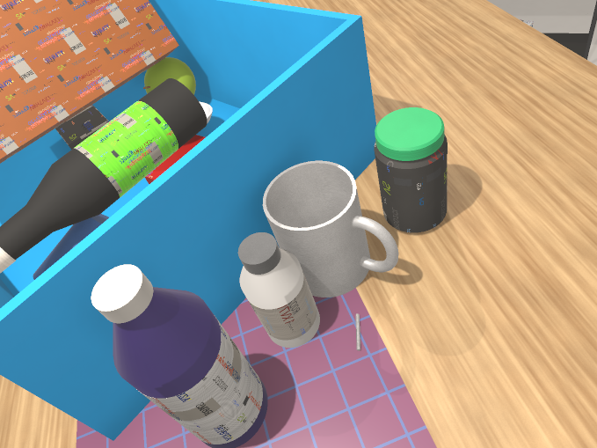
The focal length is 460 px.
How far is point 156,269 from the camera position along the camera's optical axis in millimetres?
351

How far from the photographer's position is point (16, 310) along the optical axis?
27.9cm

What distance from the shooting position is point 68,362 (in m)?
0.323

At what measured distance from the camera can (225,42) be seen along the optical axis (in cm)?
57.7

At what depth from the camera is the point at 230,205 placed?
38.5 cm

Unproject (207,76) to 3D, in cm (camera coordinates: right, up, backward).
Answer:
(-13.4, 21.9, -66.7)

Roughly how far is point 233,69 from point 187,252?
0.334 m

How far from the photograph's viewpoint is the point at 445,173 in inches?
16.19

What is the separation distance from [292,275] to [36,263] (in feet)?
1.227

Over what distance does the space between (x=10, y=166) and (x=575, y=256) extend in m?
0.776

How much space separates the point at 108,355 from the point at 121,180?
15.3 centimetres

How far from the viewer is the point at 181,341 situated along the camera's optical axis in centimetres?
26.9

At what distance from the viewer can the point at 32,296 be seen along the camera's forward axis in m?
0.283

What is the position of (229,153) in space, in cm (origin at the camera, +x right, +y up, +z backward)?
(-5.5, 5.6, -36.1)

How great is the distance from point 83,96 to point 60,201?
0.194m

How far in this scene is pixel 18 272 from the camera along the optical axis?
551 mm

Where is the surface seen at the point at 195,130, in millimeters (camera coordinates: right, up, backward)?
(-104, 94, -456)

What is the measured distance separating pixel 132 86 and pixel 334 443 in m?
0.689
